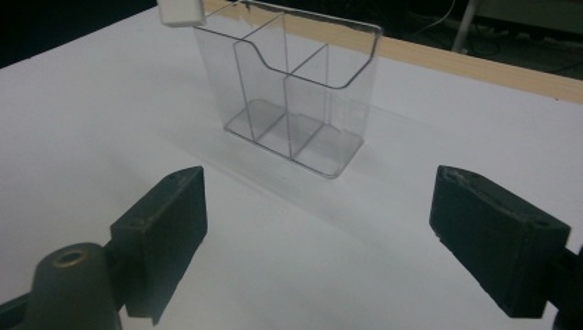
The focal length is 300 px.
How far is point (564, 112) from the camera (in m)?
0.276
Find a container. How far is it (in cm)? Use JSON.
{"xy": [288, 58], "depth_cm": 25.4}
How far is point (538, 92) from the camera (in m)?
0.334
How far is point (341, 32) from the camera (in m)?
0.214
